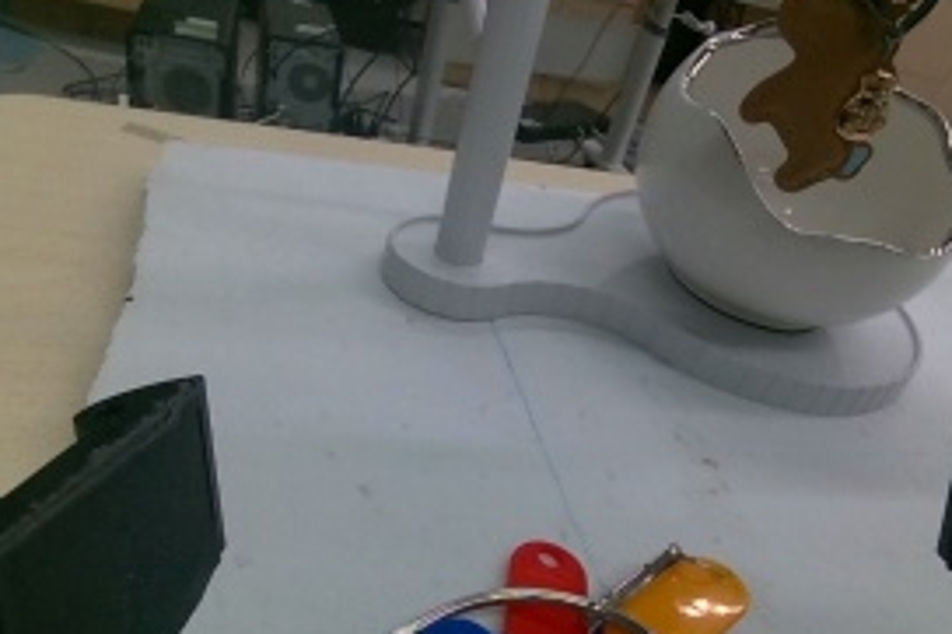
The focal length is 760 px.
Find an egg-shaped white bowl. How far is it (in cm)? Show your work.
Location: (810, 257)
Edge pixels: (650, 119), (944, 266)
Apparent size = √((944 - 650)² + (266 - 119)²) = 329 px
Real size ≈ 12.5 cm
Distance from the camera = focal length · real size / apparent size = 760 · 12.5 / 329 = 28.9 cm
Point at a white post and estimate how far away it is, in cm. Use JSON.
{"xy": [512, 15], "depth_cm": 25.1}
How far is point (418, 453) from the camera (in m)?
0.23
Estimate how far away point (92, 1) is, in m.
2.04
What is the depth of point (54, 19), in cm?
212.9
